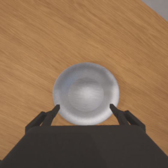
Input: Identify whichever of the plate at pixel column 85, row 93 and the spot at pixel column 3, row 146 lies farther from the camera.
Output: the spot at pixel column 3, row 146
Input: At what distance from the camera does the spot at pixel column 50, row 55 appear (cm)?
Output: 22.8 cm
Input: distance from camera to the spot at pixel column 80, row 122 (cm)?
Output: 25.3 cm
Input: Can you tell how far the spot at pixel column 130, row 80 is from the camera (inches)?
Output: 9.6 in
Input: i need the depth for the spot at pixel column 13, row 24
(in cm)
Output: 21.2 cm
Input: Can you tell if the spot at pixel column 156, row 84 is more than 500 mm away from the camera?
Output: no
